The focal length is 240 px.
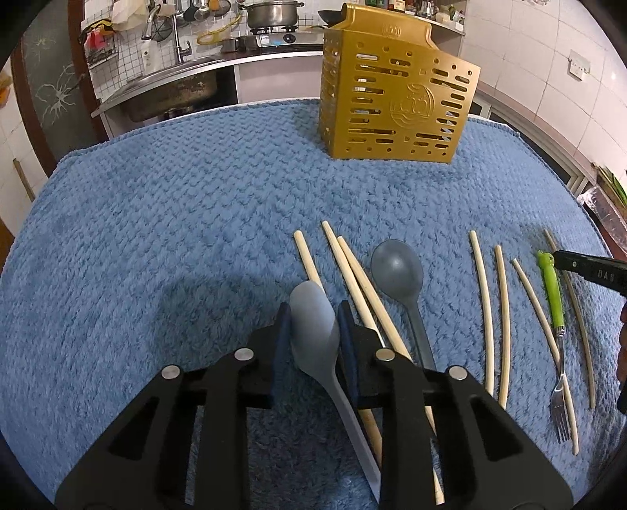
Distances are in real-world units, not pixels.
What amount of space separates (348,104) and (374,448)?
24.5 centimetres

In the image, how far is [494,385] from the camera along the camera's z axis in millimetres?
103

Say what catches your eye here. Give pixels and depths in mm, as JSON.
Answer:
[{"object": "light grey spoon", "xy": [314, 326], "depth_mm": 110}, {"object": "blue cloth", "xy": [157, 235], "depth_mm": 164}, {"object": "yellow holder", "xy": [396, 102], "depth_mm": 184}]

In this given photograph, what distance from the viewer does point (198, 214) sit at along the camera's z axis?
0.584 feet

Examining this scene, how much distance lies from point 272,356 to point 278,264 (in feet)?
0.274

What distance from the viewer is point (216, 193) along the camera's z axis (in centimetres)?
19.3

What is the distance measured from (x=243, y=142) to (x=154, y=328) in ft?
0.697

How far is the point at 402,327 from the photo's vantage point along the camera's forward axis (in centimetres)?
12.9

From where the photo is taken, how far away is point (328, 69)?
7.26 inches

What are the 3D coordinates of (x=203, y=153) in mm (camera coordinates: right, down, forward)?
(-122, -108, 235)

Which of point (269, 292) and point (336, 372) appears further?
point (269, 292)

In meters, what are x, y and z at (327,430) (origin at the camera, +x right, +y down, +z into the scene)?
(0.007, 0.089, 0.096)

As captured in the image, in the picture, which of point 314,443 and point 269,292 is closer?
point 314,443

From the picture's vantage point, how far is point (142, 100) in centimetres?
66.7

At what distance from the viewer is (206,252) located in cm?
15.8

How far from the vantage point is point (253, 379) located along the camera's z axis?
0.065 meters

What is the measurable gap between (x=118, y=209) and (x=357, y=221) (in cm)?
22.9

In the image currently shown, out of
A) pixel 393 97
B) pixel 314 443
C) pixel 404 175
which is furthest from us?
pixel 404 175
